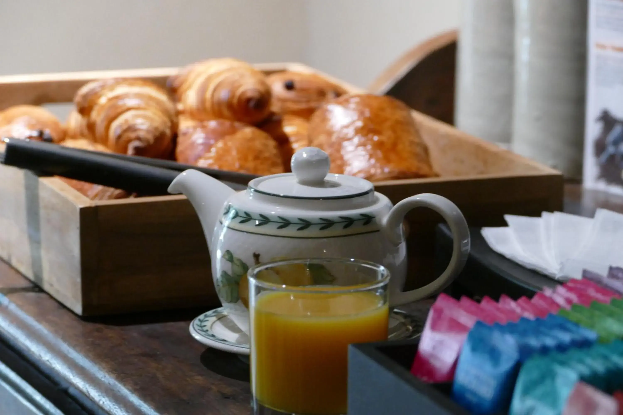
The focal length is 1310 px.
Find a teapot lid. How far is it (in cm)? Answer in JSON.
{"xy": [311, 179], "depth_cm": 75.8}
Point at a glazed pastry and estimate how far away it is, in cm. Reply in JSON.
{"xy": [370, 137], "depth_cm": 104.4}
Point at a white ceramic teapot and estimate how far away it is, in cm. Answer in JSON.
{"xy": [308, 226], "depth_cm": 73.3}
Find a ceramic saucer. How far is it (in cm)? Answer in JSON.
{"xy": [238, 339], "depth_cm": 77.0}
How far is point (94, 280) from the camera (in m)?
0.862
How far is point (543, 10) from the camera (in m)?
1.245
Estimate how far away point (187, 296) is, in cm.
88.6
